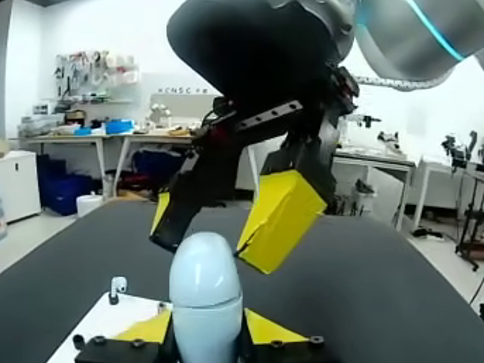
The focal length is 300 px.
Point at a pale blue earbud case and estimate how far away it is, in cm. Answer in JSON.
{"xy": [206, 294], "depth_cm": 8.4}
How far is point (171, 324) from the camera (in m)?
0.09
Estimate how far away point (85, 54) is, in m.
3.01
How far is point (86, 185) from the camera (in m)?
2.78
